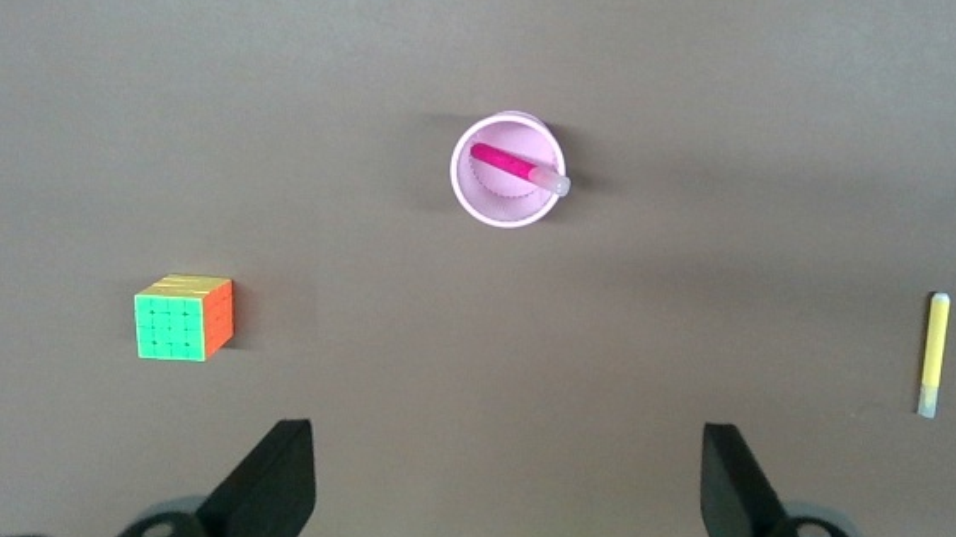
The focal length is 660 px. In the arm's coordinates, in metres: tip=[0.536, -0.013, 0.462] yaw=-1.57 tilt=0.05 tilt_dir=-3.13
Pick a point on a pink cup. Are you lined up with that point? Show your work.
Pink cup: pixel (505, 202)
Going straight down, the gripper lands at: (539, 205)
Error right in the picture ≈ -0.030 m
Error up in the picture ≈ 0.008 m
Picture right, in the arm's axes = (cos(yaw), sin(yaw)) = (cos(-1.57), sin(-1.57)) = (0.001, -1.000)
Picture up, in the arm's axes = (-sin(yaw), cos(yaw)) = (1.000, 0.001)
Move = error right * picture right + error up * picture up = -0.030 * (0.001, -1.000) + 0.008 * (1.000, 0.001) = (0.008, 0.030) m
Target = tip + move = (0.536, -0.013) + (0.008, 0.030) = (0.544, 0.017) m
Distance to move = sqrt(0.008^2 + 0.030^2) = 0.031 m
Lined up (within 0.02 m)? 0.031 >= 0.02, so no
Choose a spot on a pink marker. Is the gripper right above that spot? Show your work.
Pink marker: pixel (498, 159)
Going straight down, the gripper lands at: (539, 205)
Error right in the picture ≈ -0.033 m
Error up in the picture ≈ 0.048 m
Picture right, in the arm's axes = (cos(yaw), sin(yaw)) = (cos(-1.57), sin(-1.57)) = (0.001, -1.000)
Picture up, in the arm's axes = (-sin(yaw), cos(yaw)) = (1.000, 0.001)
Move = error right * picture right + error up * picture up = -0.033 * (0.001, -1.000) + 0.048 * (1.000, 0.001) = (0.048, 0.033) m
Target = tip + move = (0.536, -0.013) + (0.048, 0.033) = (0.584, 0.020) m
Distance to move = sqrt(0.048^2 + 0.033^2) = 0.058 m
Lined up (within 0.02 m)? 0.058 >= 0.02, so no
